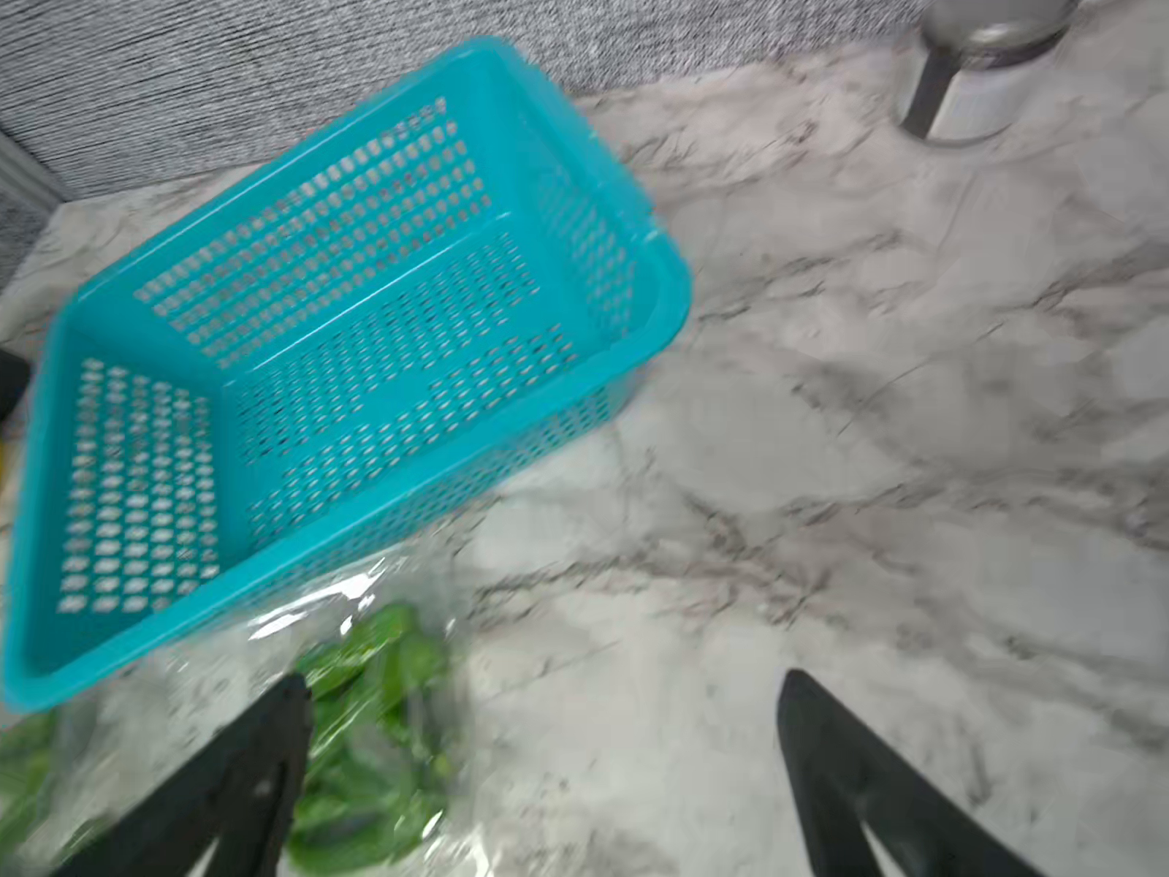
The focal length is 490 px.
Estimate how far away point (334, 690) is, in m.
0.251
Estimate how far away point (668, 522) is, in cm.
26.6
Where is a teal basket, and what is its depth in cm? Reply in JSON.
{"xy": [414, 305], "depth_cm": 39.0}
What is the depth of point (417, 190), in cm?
36.0
